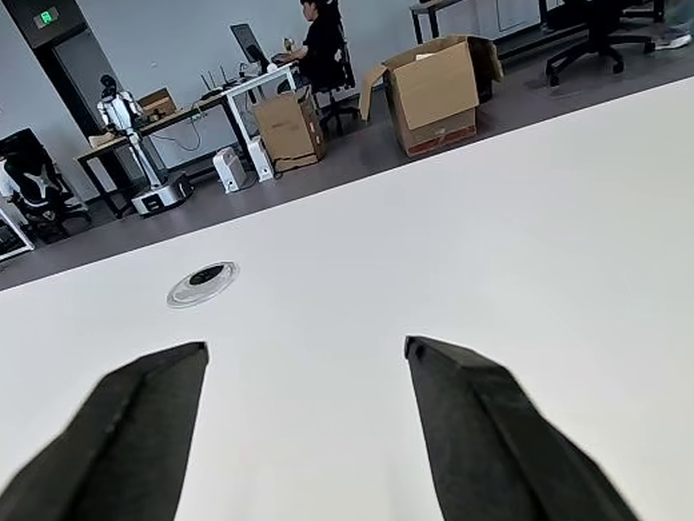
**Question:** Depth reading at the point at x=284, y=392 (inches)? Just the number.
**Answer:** 7.9

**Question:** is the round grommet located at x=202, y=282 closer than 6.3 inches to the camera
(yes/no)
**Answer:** no

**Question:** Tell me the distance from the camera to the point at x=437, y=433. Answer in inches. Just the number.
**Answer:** 3.4

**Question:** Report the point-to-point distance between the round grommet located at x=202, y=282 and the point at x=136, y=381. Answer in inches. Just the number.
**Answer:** 11.6

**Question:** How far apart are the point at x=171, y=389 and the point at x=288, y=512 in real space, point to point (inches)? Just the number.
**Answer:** 3.8

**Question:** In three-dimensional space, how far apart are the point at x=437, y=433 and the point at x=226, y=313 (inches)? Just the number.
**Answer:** 9.2

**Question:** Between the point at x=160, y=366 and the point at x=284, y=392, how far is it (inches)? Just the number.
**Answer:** 5.3

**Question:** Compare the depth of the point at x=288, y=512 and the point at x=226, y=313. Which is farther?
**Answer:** point at x=226, y=313

